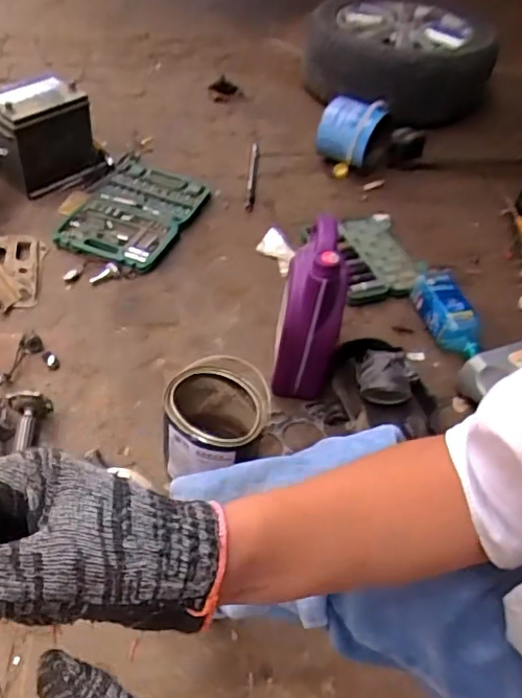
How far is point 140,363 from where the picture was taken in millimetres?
1117

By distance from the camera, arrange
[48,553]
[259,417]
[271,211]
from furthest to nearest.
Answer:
[271,211] > [259,417] > [48,553]

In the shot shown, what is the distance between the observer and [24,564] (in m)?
0.203

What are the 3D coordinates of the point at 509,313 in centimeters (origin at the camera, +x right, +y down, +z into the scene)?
(54.0, -7.0, 136.5)

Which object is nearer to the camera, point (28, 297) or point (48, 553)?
point (48, 553)

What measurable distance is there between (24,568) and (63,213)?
132.4 centimetres

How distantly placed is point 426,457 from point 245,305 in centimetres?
90.6

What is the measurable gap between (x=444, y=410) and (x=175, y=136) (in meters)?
1.045

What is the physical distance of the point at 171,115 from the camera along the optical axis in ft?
5.716

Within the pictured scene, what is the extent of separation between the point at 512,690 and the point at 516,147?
1.750 metres

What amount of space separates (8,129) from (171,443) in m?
0.877

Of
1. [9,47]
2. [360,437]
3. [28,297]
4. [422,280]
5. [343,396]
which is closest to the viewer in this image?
[360,437]

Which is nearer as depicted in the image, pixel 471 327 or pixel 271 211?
pixel 471 327

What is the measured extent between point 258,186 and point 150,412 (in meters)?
0.765

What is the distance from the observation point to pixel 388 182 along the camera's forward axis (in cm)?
166.5

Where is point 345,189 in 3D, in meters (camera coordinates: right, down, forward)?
(0.215, -0.410, 1.642)

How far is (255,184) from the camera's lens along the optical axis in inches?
62.25

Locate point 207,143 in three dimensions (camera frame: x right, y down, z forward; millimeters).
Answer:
(-150, -548, 1675)

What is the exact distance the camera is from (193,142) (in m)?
1.656

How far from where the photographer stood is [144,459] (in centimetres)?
97.4

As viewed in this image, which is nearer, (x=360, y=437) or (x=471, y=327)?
(x=360, y=437)

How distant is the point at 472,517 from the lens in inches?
13.91

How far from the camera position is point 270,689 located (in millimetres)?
731
